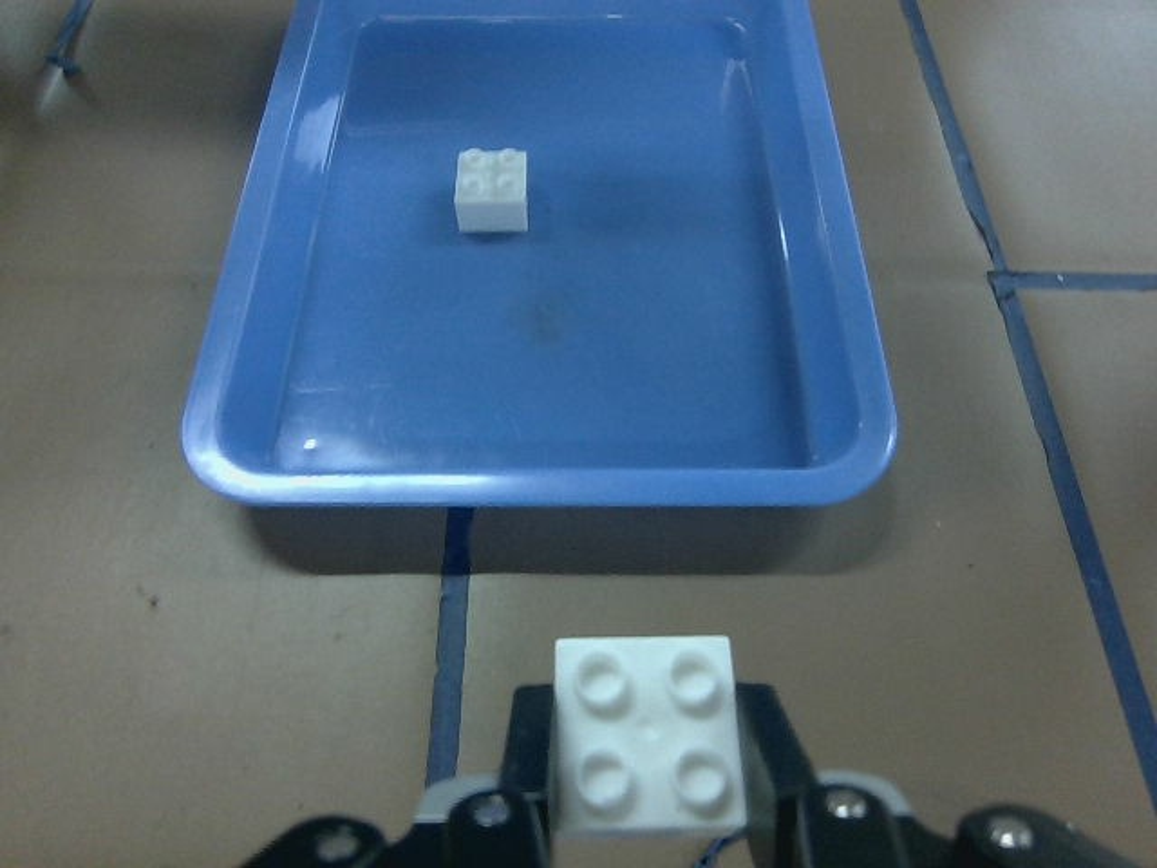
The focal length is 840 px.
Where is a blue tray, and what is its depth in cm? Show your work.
Position in the image: (664, 348)
Opposite edges: (228, 253), (859, 253)
Size in pixels = 859 - 228 = 631 px
True size ≈ 26.2 cm
Depth = focal length * true size / size in pixels = 840 * 26.2 / 631 = 34.9 cm
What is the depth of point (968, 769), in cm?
27.6
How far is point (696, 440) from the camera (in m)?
0.34
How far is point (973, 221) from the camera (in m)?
0.40
